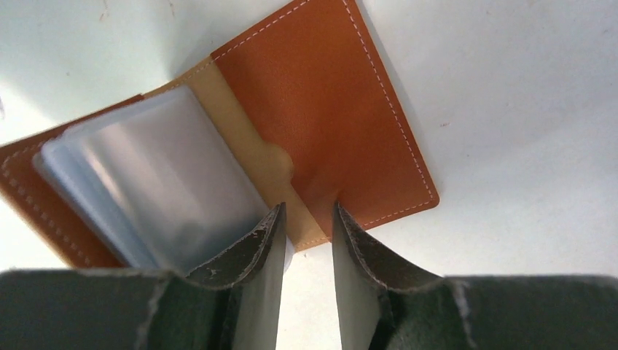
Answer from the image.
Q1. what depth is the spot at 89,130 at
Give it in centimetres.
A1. ~9.0 centimetres

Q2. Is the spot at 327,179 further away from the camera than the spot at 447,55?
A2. Yep

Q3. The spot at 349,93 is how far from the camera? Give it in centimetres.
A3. ~12.9 centimetres

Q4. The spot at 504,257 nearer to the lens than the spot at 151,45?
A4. Nope

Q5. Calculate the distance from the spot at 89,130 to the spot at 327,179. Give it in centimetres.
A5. ~9.3 centimetres

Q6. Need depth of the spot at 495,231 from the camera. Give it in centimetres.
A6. ~15.0 centimetres

